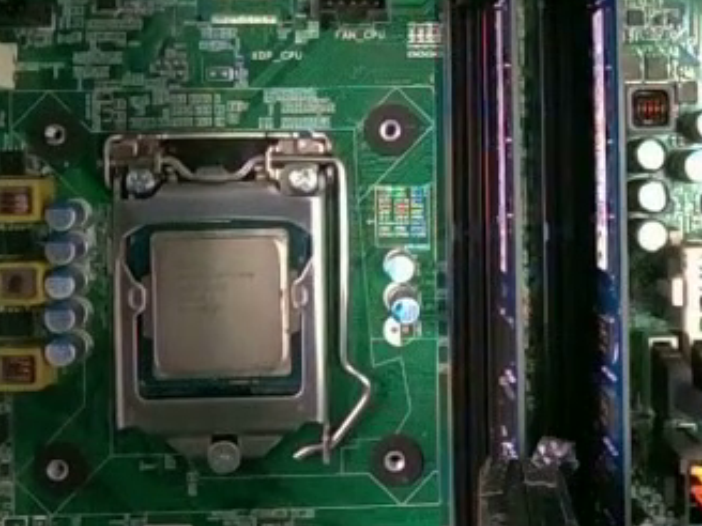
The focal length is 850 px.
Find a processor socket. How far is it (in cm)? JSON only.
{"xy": [225, 315], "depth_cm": 18.6}
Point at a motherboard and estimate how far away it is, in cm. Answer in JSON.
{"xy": [217, 3], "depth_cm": 19.3}
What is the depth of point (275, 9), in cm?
19.4
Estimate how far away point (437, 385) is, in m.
0.194
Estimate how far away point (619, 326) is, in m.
0.177
